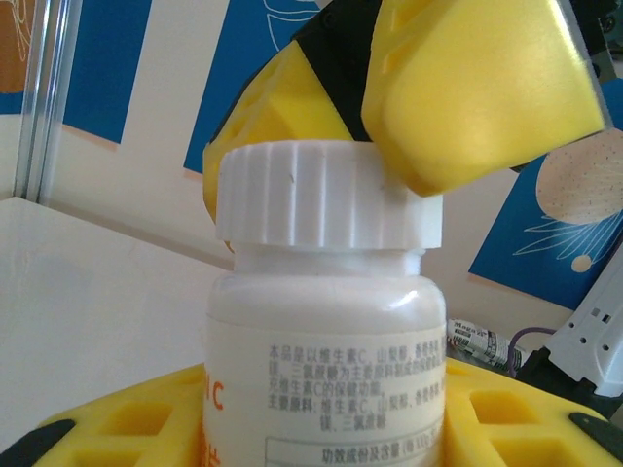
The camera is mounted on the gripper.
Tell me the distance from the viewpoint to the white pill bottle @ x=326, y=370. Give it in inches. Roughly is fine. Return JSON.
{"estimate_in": 2}
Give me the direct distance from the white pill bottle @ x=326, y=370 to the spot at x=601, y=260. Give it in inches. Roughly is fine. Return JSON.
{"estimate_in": 32}
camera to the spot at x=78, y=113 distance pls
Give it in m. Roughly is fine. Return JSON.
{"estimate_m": 0.63}
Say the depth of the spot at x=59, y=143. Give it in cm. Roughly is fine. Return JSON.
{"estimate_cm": 64}
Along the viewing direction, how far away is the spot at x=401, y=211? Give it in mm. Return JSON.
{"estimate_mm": 61}
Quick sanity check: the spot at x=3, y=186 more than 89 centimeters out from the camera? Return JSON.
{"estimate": false}
